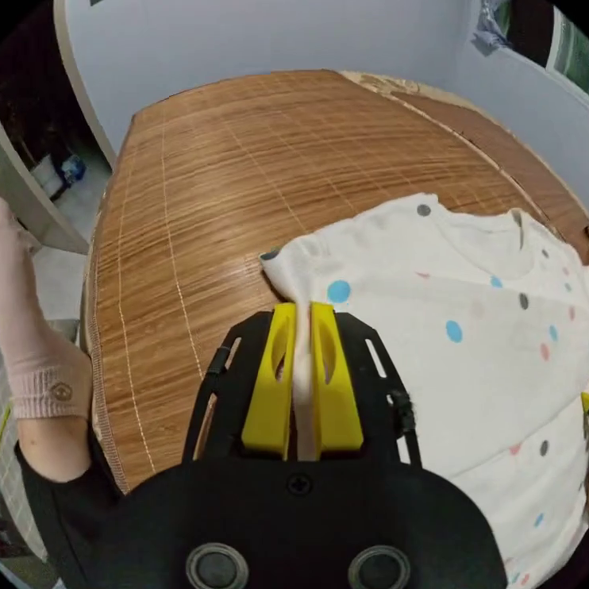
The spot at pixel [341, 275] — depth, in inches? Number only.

9.0

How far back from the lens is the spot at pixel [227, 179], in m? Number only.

0.343

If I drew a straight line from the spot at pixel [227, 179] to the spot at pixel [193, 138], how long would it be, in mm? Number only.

252

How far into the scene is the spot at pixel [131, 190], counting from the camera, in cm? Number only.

34.7

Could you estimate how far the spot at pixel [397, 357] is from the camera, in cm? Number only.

19.5

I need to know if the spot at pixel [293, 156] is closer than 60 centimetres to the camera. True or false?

True.

